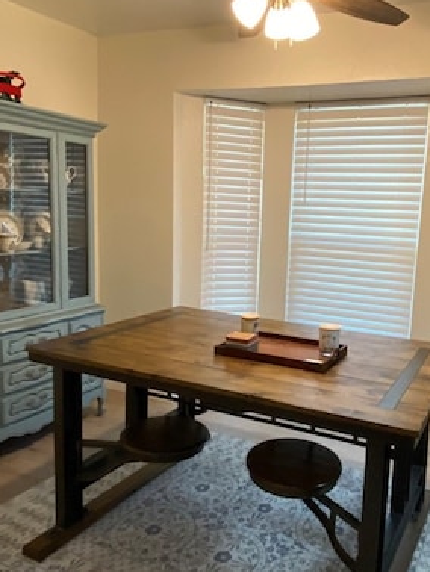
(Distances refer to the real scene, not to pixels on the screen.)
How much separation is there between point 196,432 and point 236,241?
1782mm

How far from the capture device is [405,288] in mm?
3258

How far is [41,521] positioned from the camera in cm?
238

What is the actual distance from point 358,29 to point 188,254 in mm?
1750

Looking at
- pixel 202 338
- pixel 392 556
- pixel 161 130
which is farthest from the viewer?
pixel 161 130

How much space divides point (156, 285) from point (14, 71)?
4.93 feet

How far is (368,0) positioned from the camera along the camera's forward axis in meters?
1.88

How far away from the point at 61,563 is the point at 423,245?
8.22 ft

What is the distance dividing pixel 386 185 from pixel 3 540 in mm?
2737

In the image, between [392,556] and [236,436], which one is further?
[236,436]

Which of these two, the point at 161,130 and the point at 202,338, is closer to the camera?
the point at 202,338

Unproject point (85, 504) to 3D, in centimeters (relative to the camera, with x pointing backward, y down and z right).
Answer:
(-248, 99, -56)

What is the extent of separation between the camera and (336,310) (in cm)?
354

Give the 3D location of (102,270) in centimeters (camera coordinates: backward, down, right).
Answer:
(-394, -11, -78)

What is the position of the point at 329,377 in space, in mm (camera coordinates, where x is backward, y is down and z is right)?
(-1855, 329, 419)

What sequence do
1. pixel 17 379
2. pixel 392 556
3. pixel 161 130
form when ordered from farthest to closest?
pixel 161 130 → pixel 17 379 → pixel 392 556

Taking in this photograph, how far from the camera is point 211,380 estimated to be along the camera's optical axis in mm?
1812

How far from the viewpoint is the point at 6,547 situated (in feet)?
7.26

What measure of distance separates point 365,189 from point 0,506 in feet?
8.66

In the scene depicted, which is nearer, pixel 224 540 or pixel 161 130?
pixel 224 540

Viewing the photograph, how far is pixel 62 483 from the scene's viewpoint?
226 centimetres

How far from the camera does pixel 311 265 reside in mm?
3599

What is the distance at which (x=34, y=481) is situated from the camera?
2718 millimetres
